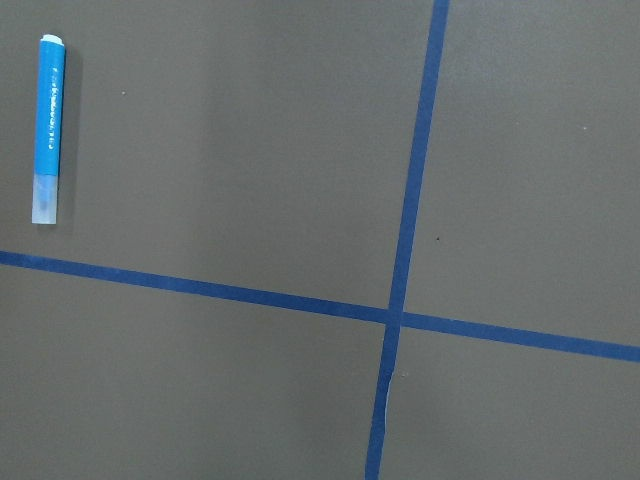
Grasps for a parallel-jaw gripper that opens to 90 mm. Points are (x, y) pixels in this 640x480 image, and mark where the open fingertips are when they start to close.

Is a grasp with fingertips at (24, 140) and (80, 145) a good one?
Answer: Yes

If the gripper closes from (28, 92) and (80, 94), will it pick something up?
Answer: Yes

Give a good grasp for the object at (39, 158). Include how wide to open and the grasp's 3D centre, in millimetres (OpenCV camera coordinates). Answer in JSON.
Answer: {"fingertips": [[31, 130], [74, 133]], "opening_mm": 35, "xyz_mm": [-195, -78, 336]}

